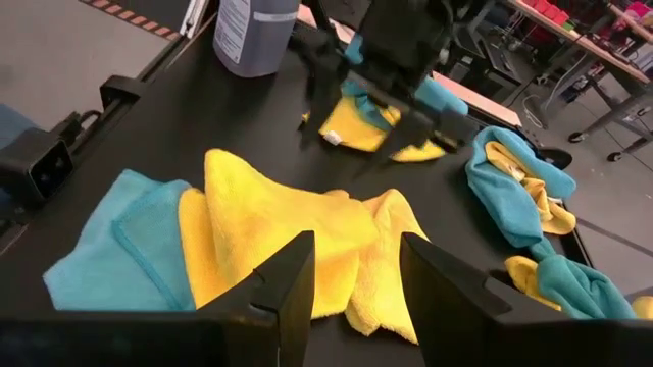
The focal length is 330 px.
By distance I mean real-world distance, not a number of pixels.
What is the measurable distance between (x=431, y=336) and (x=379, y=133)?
1.484 feet

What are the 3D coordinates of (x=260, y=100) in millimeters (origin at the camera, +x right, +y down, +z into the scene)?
(-100, -124, 484)

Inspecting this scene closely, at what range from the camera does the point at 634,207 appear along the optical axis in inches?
112.44

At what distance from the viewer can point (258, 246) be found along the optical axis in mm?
241

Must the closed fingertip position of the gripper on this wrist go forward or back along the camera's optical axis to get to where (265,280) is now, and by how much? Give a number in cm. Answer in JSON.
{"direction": "back", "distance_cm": 4.1}

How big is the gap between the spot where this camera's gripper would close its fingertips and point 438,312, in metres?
0.038

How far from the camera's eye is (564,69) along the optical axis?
354.1 centimetres

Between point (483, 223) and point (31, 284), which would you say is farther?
point (483, 223)

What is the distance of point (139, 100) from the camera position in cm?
39.3

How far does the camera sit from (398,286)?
0.371 metres

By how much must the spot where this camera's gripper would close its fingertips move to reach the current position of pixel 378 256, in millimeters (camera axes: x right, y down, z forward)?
(47, 65, 277)

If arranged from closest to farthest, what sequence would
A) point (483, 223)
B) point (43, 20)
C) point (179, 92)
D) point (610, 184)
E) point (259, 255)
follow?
point (259, 255)
point (179, 92)
point (483, 223)
point (43, 20)
point (610, 184)

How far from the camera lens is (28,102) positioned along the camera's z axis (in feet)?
4.017

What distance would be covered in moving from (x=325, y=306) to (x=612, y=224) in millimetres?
3112

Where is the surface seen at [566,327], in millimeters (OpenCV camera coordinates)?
(30, 18, 41)

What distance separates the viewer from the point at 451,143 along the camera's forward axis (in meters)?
0.280

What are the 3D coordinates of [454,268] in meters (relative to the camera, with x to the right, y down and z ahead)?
(0.029, 0.020, 0.077)

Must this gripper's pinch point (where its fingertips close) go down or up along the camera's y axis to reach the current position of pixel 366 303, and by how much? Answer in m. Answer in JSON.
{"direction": "down", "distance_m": 0.100}

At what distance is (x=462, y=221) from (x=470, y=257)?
6.1cm

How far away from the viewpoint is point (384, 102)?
302 mm

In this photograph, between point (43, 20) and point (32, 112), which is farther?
point (43, 20)

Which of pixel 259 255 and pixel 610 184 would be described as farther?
pixel 610 184

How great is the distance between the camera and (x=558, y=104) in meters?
3.623

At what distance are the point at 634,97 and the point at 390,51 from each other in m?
3.817

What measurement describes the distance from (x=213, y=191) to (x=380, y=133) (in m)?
0.313

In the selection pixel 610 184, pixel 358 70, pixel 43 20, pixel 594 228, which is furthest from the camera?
pixel 610 184

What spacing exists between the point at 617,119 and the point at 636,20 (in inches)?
34.73
